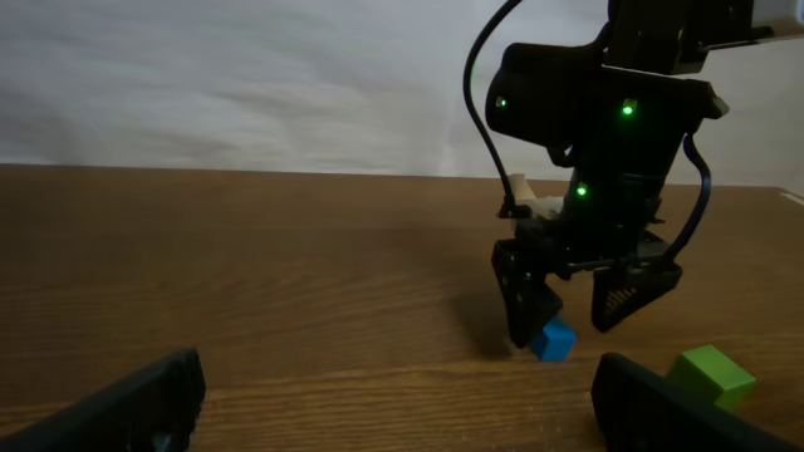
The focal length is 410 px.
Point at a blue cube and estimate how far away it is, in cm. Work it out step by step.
Location: (552, 339)
Edge pixels: (538, 360), (570, 328)
Apparent size = sqrt((570 - 538)^2 + (360 - 328)^2) = 45 px
True size ≈ 3.9 cm
Distance = focal length * true size / apparent size = 410 * 3.9 / 45 = 35.5 cm
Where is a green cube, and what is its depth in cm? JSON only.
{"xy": [710, 374], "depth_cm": 26.2}
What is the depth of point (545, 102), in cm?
27.3
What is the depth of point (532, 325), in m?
0.313
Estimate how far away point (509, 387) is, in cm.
32.1
